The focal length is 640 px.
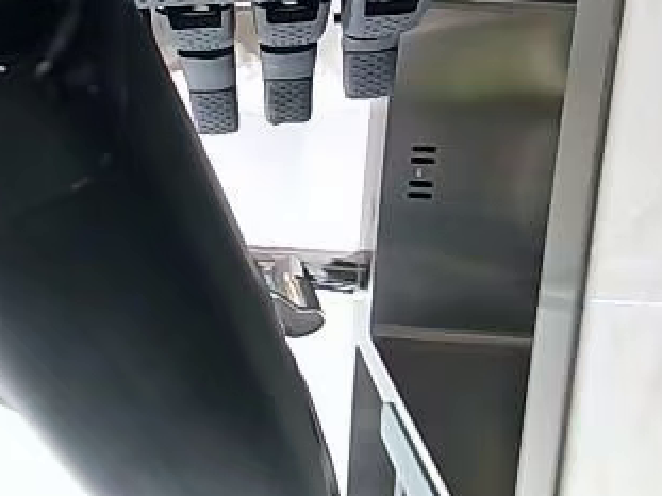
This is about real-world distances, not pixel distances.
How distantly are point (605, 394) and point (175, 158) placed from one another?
21.7cm

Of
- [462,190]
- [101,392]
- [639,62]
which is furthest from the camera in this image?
[462,190]

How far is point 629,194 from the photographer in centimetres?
23.0

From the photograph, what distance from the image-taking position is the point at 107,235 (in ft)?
0.19

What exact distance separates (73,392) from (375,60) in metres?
0.13

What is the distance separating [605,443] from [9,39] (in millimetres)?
238

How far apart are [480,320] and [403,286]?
0.07 m

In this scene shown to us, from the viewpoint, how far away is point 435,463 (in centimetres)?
38.4

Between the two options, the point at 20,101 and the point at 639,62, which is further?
the point at 639,62

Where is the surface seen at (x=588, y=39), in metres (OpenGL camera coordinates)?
(0.092, 0.077, -0.249)

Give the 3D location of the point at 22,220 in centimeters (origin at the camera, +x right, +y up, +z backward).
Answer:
(-2.8, 0.2, -5.4)

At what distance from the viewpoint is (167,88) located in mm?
60

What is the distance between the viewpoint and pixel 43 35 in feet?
0.16

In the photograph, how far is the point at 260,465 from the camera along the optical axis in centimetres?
8.8

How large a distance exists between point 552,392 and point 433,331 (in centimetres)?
29.3

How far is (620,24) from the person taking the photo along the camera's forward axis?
23.8 cm

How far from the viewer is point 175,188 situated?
0.06 m

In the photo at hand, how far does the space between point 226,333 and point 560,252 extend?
0.710 feet

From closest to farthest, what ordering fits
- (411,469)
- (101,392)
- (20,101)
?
1. (20,101)
2. (101,392)
3. (411,469)

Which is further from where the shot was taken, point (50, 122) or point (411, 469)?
point (411, 469)

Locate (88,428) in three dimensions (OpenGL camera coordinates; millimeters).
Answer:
(-28, -21, -73)

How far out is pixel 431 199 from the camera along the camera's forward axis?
1.777 ft

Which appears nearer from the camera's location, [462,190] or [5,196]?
[5,196]
